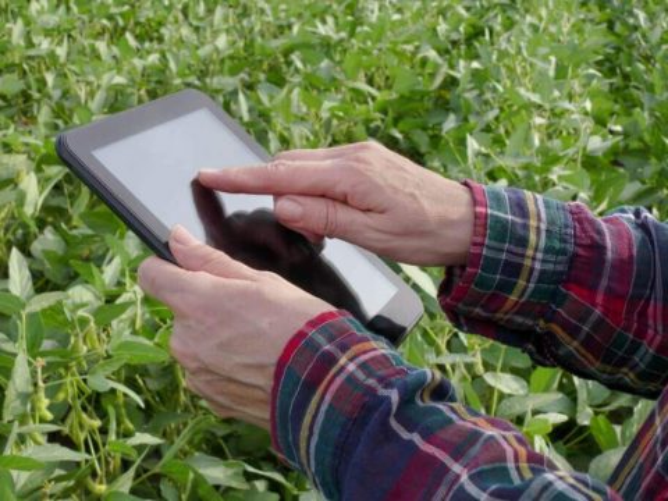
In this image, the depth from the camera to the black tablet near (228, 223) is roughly 87.3 cm.
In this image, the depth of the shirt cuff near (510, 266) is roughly 87.2 cm.
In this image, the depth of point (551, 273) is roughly 87.6 cm.
